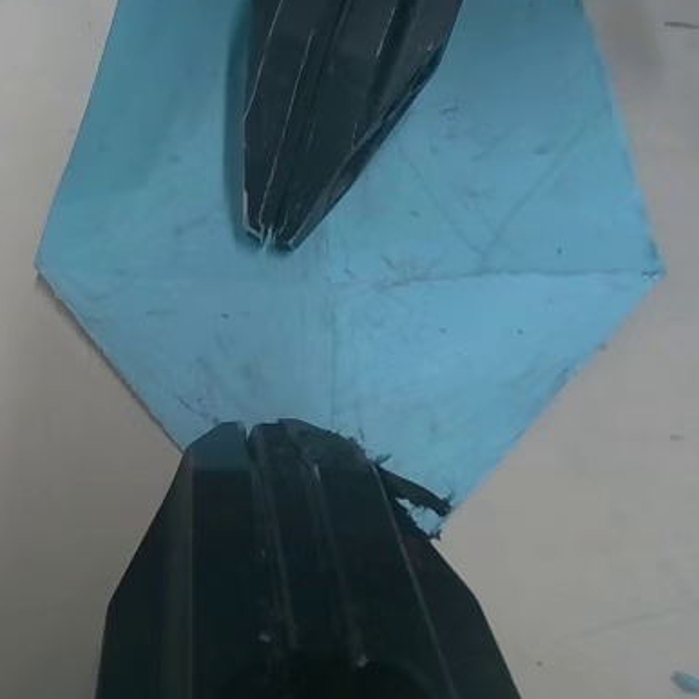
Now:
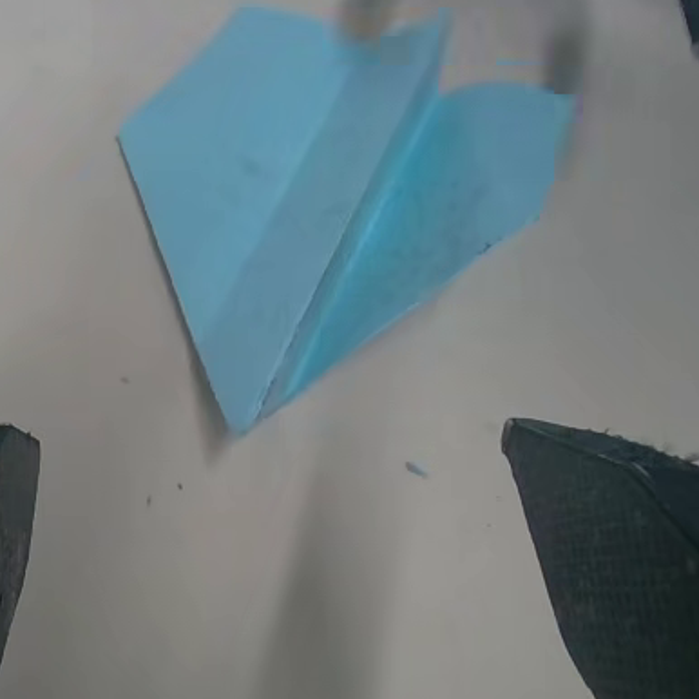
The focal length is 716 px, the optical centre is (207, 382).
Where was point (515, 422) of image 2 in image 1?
on the gripper
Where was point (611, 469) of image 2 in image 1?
on the gripper
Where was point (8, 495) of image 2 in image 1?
on the gripper
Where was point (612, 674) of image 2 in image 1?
on the gripper
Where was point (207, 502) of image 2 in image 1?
hidden
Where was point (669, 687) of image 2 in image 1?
on the gripper
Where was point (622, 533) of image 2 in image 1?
on the gripper
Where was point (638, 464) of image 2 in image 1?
on the gripper
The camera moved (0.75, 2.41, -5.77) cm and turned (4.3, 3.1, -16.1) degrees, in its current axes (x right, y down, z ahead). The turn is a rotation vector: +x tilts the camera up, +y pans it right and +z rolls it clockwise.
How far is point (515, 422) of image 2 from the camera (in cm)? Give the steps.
In image 1: it moves with the camera, so can't triangulate
Depth by eye: about 9.9 cm
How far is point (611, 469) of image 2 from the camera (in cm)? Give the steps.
In image 1: it moves with the camera, so can't triangulate
Depth by eye: about 7.5 cm
